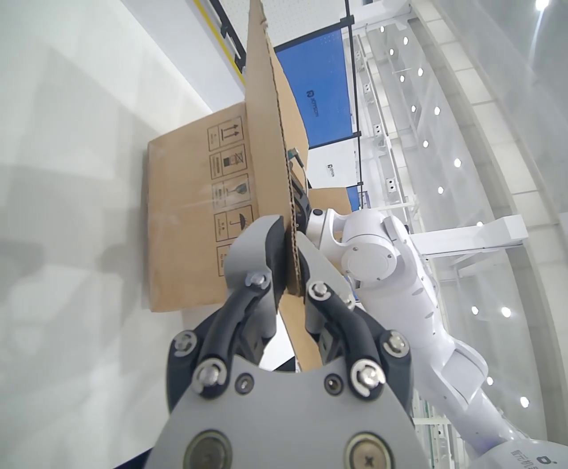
What's the depth to point (x=408, y=36)?
Answer: 17.9 ft
Which one is more distant from the lens: point (x=342, y=115) or point (x=492, y=170)?
Answer: point (x=492, y=170)
So is point (x=296, y=53) further from the camera than 2.8 ft, would you say? (Y/N)
Answer: Y
Is distance camera to point (x=376, y=163) smaller than 40 ft? (Y/N)
Answer: Y
What distance separates point (x=240, y=379) from the camera?
Answer: 0.2 ft
Point (x=342, y=115) and point (x=376, y=163): distance?
Answer: 13.4 ft
How far off is point (x=296, y=53) from point (x=408, y=36)?
Answer: 19.8 ft
